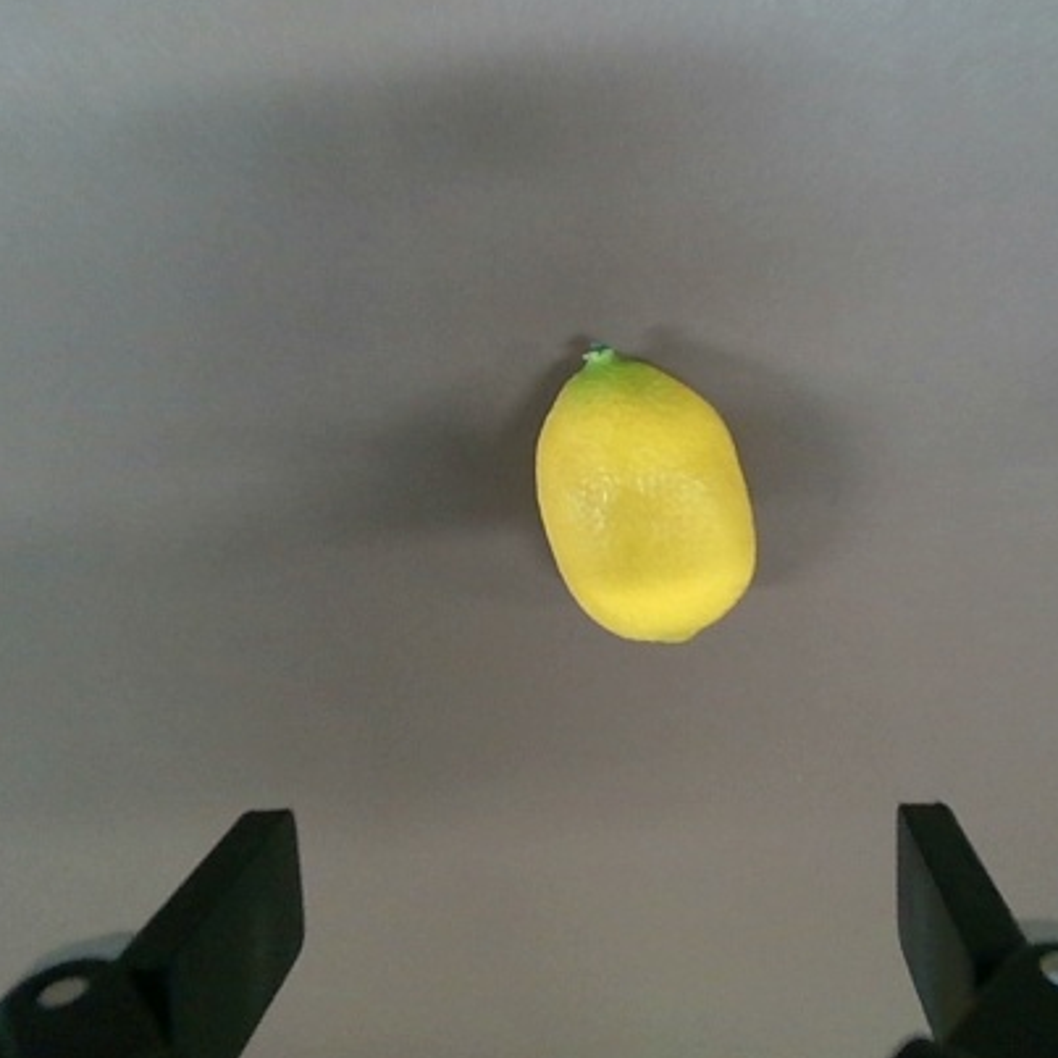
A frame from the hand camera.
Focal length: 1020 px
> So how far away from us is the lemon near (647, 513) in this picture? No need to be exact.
about 11 inches
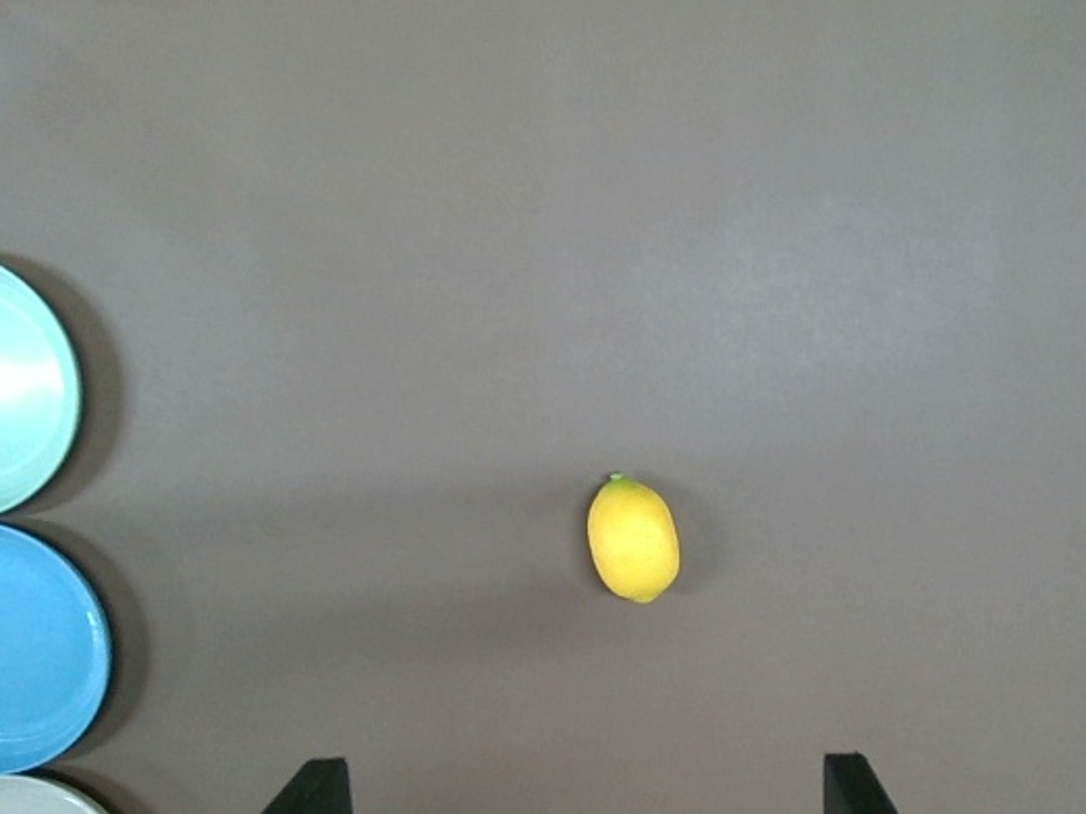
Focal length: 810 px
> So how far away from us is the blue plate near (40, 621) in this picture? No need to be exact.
about 24 inches
